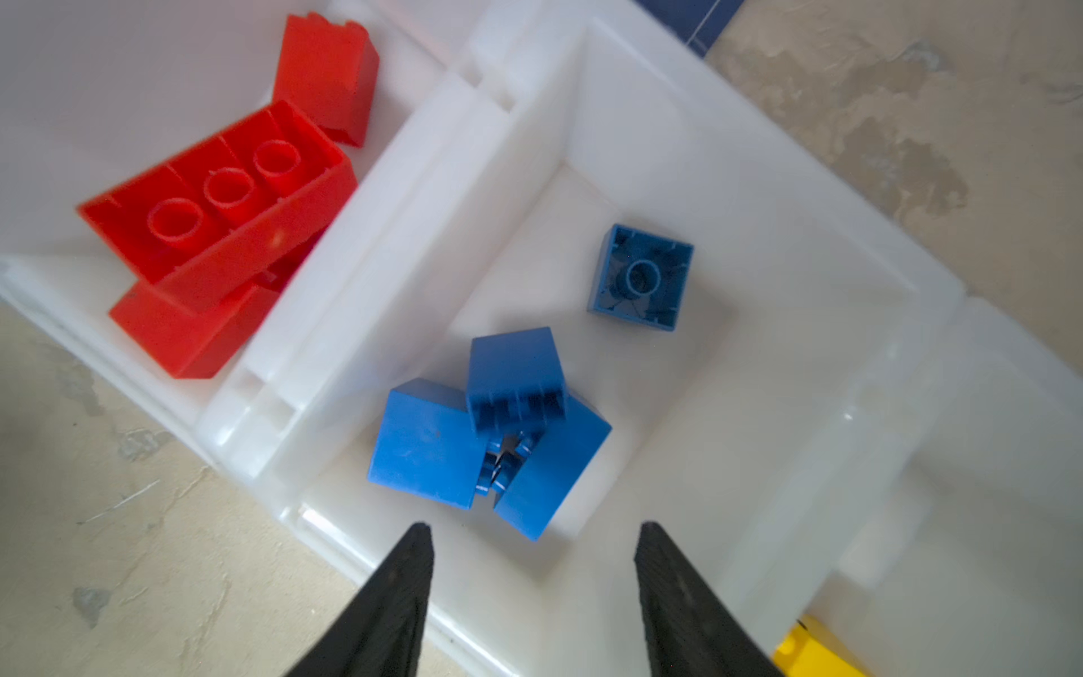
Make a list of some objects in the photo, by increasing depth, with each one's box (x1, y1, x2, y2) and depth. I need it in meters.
- white plastic bin: [0, 0, 964, 675]; 0.106 m
- red toy brick: [78, 102, 357, 314]; 0.109 m
- blue toy brick: [466, 327, 567, 436]; 0.125 m
- red toy brick: [109, 233, 322, 379]; 0.127 m
- blue toy brick: [368, 379, 488, 509]; 0.135 m
- blue toy brick: [493, 396, 611, 540]; 0.137 m
- red toy brick: [273, 13, 379, 147]; 0.153 m
- blue toy brick: [588, 224, 694, 331]; 0.155 m

